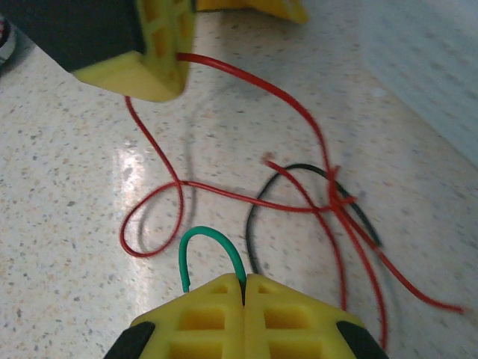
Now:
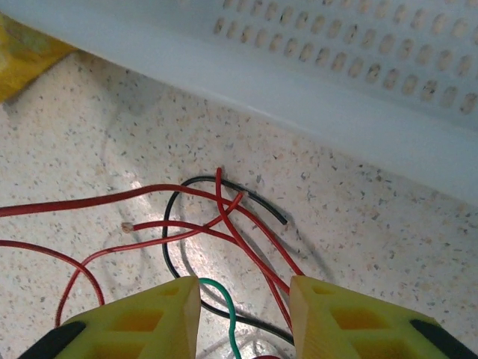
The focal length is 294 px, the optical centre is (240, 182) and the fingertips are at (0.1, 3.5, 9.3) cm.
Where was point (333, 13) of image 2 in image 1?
out of view
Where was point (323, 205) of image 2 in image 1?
[414, 245]
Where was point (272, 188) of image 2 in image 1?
[372, 208]
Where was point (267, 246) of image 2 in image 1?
[349, 256]
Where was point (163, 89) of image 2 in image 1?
[306, 79]
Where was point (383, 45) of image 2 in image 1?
out of view
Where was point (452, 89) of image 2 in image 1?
out of view
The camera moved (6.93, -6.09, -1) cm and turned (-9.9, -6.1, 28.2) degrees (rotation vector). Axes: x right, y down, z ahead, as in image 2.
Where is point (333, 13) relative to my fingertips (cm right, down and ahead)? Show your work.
In image 1: out of view, so can't triangulate
Depth by eye ≈ 15.8 cm
Right of the camera ≈ 5.1 cm
Down from the camera ≈ -9.2 cm
From the fingertips = (right, down, depth) - fingertips = (5.1, -9.2, 15.8) - (0.1, 3.5, 9.3) = (5.0, -12.7, 6.5) cm
Would the fingertips close on that exact spot? no
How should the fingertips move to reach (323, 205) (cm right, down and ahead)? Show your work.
In image 1: (414, 245)
Lens distortion: small
With the camera's turn undone = (414, 245) rotated by (9.9, 6.1, -28.2) degrees = (456, 94)
Shift in x = 456 - 323 = 133 px
Pixels from centre = 456 - 240 = 216 px
Depth = (focal length * move right - pixels from centre * move ahead) / shift = (294 * 6.93 - 216 * (-1)) / 133 = (2037.42 - (-216)) / 133 = 2253.42 / 133 = 16.9 cm
Right of the camera = (x - centre x) * depth / focal length = (323 - 240) * 16.9 / 294 = 4.8 cm
Down from the camera = (y - centre y) * depth / focal length = (205 - 182) * 16.9 / 294 = 1.3 cm
From the fingertips = (right, down, depth) - fingertips = (4.8, 1.3, 16.9) - (0.1, 3.5, 9.3) = (4.7, -2.2, 7.6) cm
Would the fingertips close on that exact spot? no
